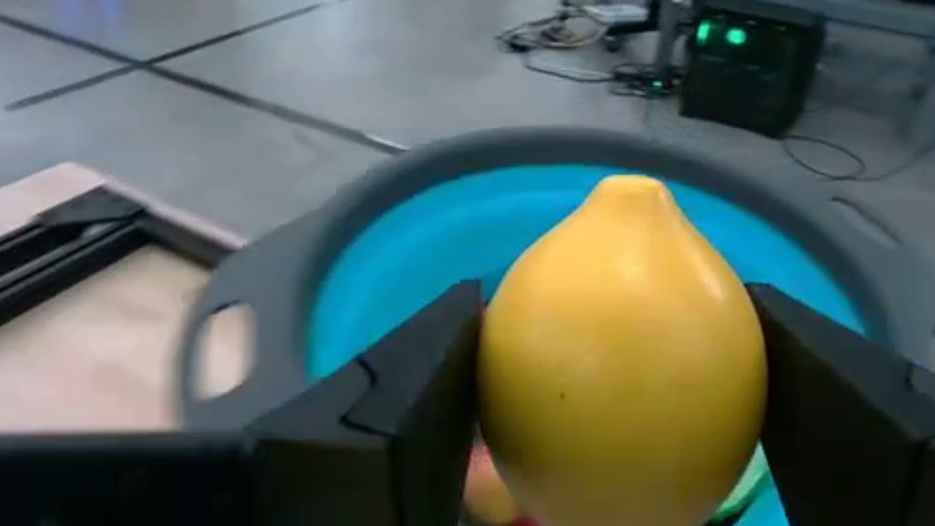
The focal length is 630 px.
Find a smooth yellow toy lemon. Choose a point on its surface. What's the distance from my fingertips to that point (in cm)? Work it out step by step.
Where the fingertips would meet: at (614, 308), depth ~ 10.9 cm
Smooth yellow toy lemon: at (623, 363), depth ~ 7.8 cm
Forward = object depth - fingertip depth = 7.8 - 10.9 = -3.1 cm
Right of the fingertips ~ -0.2 cm
Down from the fingertips ~ 0.2 cm
Total distance = sqrt(forward**2 + right**2 + down**2) = sqrt((-3.1)**2 + (-0.2)**2 + 0.2**2) = 3.1 cm
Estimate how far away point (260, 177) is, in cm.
221.3
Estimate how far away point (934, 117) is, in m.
2.69
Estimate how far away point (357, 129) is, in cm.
251.1
